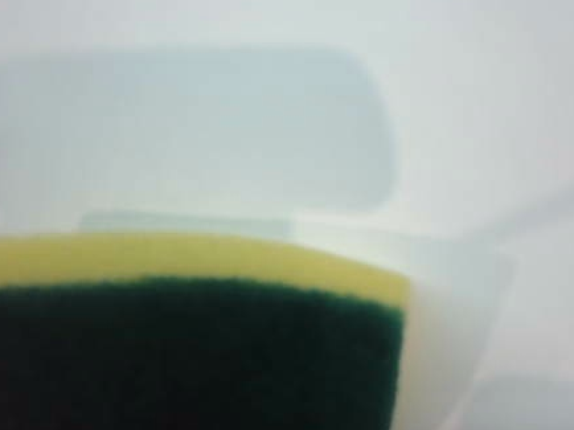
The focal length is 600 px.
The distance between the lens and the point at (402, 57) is 9.5 cm.
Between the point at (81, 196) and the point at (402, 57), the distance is 6.1 cm.
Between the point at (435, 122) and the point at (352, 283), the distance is 2.9 cm.
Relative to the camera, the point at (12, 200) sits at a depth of 11.5 cm.
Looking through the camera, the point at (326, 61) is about 9.8 cm away.
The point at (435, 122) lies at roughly 9.4 cm from the camera.
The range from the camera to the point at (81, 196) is 11.1 cm.
